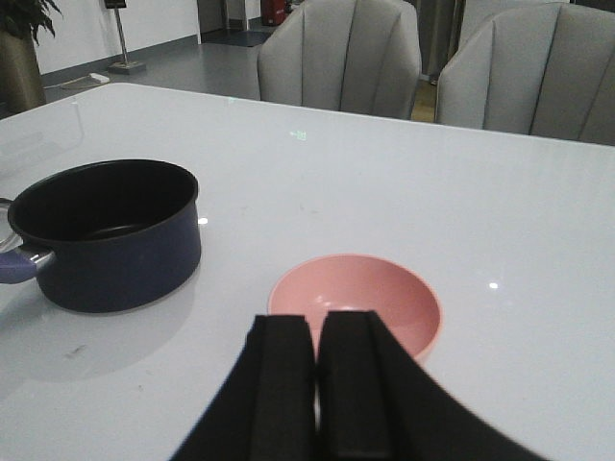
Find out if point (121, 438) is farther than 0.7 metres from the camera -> No.
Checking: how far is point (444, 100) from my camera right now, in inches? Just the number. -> 46.2
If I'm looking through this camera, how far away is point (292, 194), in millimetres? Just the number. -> 644
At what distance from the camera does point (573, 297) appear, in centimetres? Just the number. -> 46.3
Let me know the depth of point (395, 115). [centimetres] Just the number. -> 127.1
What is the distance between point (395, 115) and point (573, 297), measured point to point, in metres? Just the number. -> 0.882
